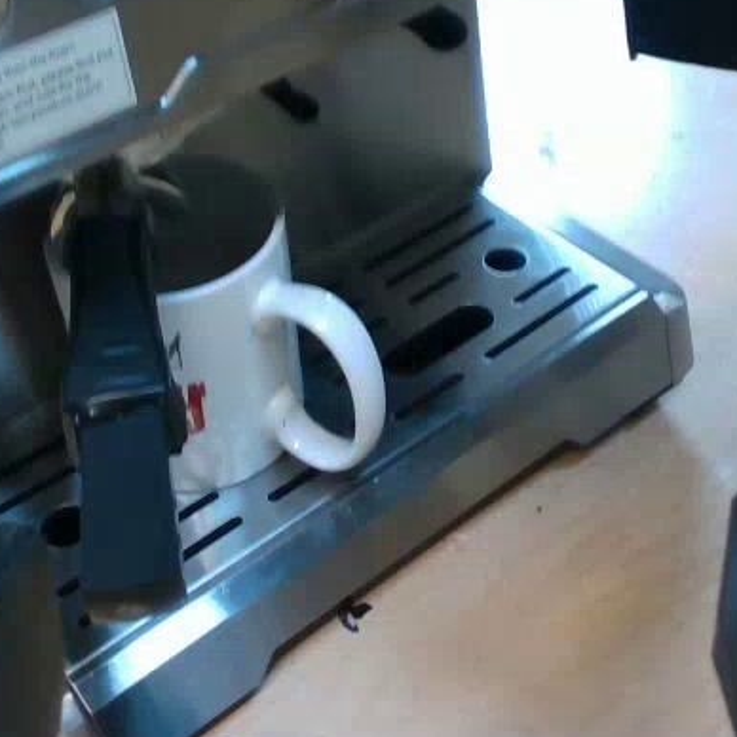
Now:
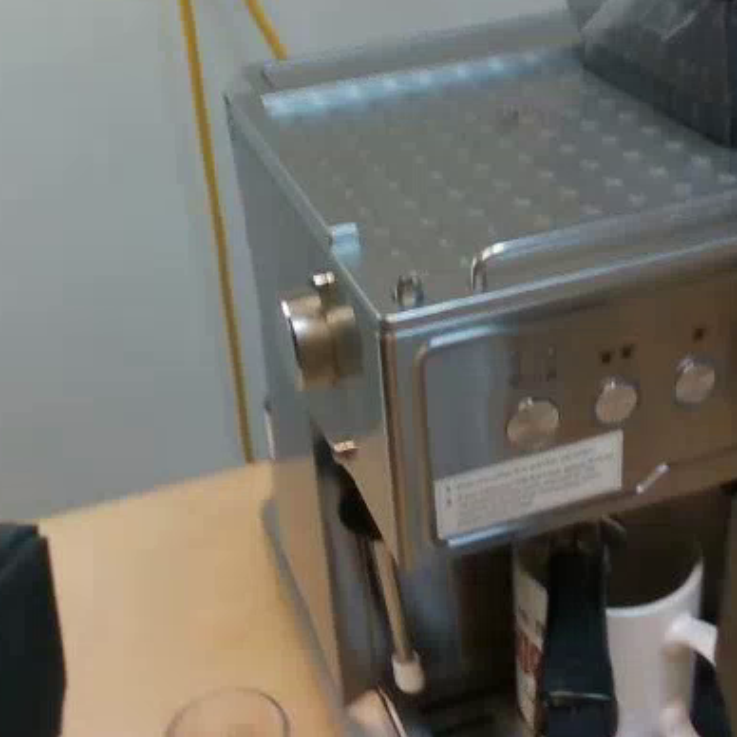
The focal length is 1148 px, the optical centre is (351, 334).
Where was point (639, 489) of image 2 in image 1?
[163, 101]
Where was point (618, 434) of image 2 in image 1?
[110, 15]
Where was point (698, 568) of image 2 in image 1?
[279, 221]
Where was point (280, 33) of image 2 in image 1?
out of view
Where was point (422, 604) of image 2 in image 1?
out of view
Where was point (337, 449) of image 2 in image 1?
out of view
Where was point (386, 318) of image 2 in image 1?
out of view
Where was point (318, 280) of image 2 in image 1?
out of view
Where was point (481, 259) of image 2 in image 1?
out of view
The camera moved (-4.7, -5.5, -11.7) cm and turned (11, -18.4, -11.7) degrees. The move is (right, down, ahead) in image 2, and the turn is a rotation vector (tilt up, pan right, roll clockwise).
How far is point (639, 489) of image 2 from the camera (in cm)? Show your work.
In image 1: (163, 101)
Lens distortion: small
Without the rotation = (163, 101) rotated by (-11, 18.4, 11.7) degrees = (562, 329)
Shift in y = 329 − 489 = -160 px
Pixels from centre = 329 − 334 = -5 px
Depth = (focal length × move down − pixels from centre × move ahead) / shift = (1148 × (-5.5) − (-5) × (-11.7)) / (-160) = (-6314 − 58.5) / (-160) = -6372.5 / (-160) = 39.8 cm
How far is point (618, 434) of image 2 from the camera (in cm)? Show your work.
In image 1: (110, 15)
Lens distortion: small
Without the rotation = (110, 15) rotated by (-11, 18.4, 11.7) degrees = (528, 242)
Shift in y = 242 − 434 = -192 px
Pixels from centre = 242 − 334 = -92 px
Depth = (focal length × move down − pixels from centre × move ahead) / shift = (1148 × (-5.5) − (-92) × (-11.7)) / (-192) = (-6314 − 1076.4) / (-192) = -7390.4 / (-192) = 38.5 cm
